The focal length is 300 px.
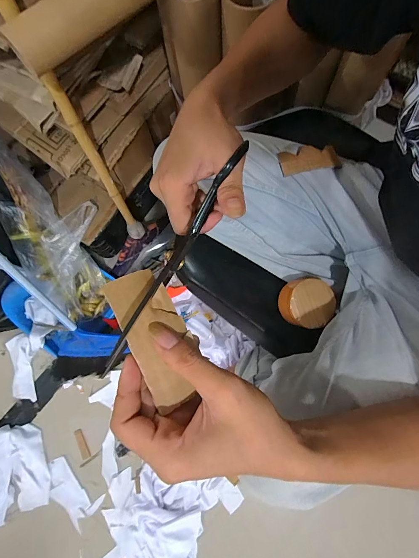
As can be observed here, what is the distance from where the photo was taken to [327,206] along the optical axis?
44.6cm

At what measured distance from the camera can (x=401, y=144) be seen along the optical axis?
0.30 meters

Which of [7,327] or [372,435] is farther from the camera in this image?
[7,327]

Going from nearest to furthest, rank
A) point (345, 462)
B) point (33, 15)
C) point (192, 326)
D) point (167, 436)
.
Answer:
1. point (167, 436)
2. point (345, 462)
3. point (33, 15)
4. point (192, 326)

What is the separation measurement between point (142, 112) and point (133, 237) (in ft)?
1.04

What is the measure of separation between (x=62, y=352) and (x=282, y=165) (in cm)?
75.8

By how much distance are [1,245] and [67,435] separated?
1.789 ft

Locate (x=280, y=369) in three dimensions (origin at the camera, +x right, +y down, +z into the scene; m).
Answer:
(0.089, 0.112, 0.375)

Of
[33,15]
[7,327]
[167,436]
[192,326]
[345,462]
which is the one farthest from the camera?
[7,327]

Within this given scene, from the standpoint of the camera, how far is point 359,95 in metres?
0.58

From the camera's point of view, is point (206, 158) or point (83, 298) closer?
point (206, 158)

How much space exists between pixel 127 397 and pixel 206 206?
0.16m

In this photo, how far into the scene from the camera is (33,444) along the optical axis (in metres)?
0.87

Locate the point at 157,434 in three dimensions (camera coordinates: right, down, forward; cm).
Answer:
(-3.3, 9.8, 19.4)

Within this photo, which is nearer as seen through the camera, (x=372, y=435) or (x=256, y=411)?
(x=256, y=411)

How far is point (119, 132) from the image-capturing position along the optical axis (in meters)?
0.68

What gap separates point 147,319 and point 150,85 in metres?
0.66

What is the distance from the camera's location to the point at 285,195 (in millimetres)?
451

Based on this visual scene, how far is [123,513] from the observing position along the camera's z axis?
820mm

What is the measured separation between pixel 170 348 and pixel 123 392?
0.04 meters

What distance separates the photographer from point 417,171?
28.4 centimetres

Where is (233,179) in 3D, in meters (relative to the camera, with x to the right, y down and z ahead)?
(0.020, -0.080, 0.243)

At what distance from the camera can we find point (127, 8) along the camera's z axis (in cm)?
39.7
